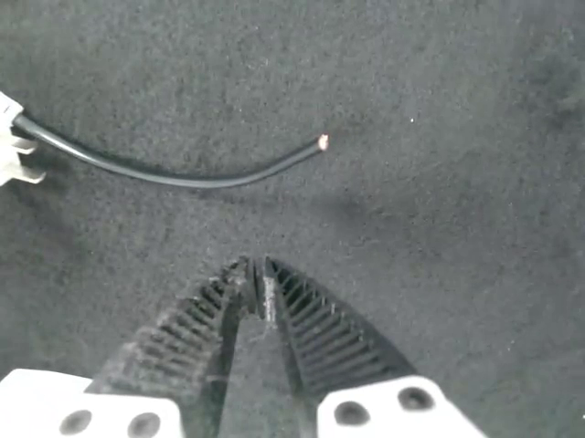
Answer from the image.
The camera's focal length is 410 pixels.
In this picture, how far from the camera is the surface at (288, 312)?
105 millimeters
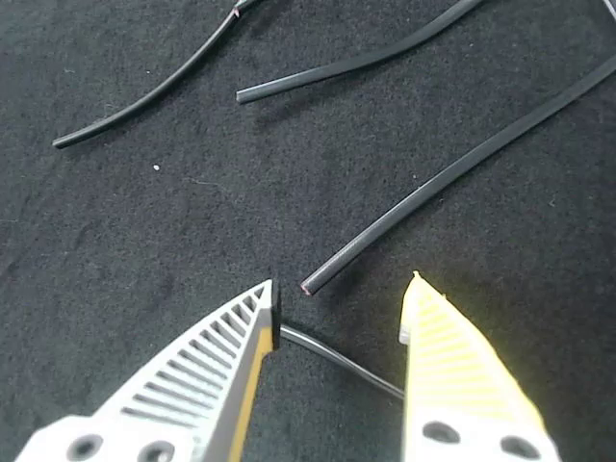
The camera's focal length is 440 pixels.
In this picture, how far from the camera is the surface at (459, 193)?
140 millimeters
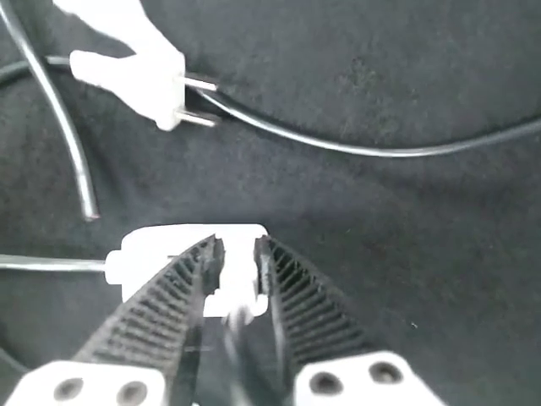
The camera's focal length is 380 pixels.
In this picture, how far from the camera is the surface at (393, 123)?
131 millimeters
